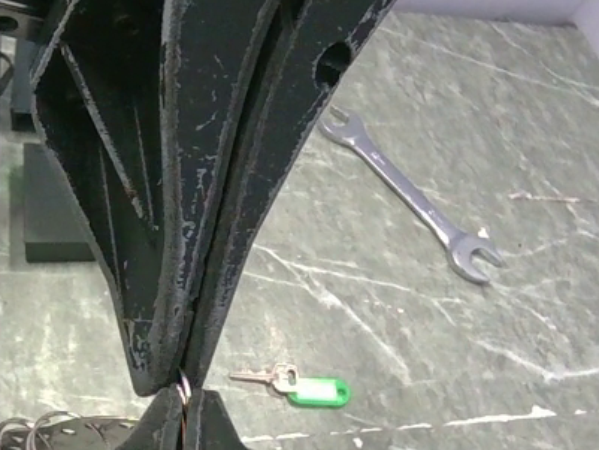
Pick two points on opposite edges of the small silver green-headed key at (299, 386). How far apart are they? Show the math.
Physical size: about 7.4 cm
Opposite edges: (253, 372), (347, 401)
Apparent size = sqrt((347 - 253)^2 + (401 - 372)^2) = 98 px
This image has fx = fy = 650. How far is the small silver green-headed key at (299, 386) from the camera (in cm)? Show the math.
Distance = focal length * physical size / apparent size = 650 * 7.4 / 98 = 49.1 cm
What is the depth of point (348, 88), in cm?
66.8
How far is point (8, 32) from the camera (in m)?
0.151
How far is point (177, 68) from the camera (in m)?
0.112
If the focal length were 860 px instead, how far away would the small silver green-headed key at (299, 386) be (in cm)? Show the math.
Distance = focal length * physical size / apparent size = 860 * 7.4 / 98 = 64.9 cm
